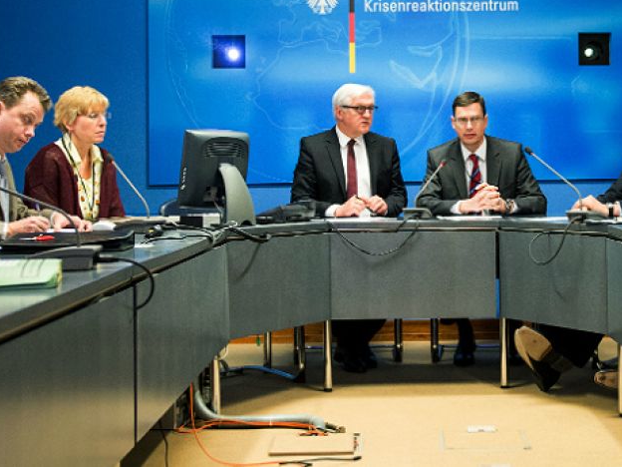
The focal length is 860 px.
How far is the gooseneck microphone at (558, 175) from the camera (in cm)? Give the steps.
Opposite edges: (524, 147), (582, 197)
Physical size parallel to the image plane ≈ 31.2 cm
Size in pixels = √((582 − 524)² + (197 − 147)²) = 77 px
Depth = focal length × physical size ÷ size in pixels = 860 × 31.2 ÷ 77 = 348.5 cm
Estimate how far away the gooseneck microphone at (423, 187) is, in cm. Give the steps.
Opposite edges: (444, 161), (403, 219)
Physical size parallel to the image plane ≈ 32.5 cm
Size in pixels = √((444 − 403)² + (219 − 161)²) = 71 px
Depth = focal length × physical size ÷ size in pixels = 860 × 32.5 ÷ 71 = 393.7 cm
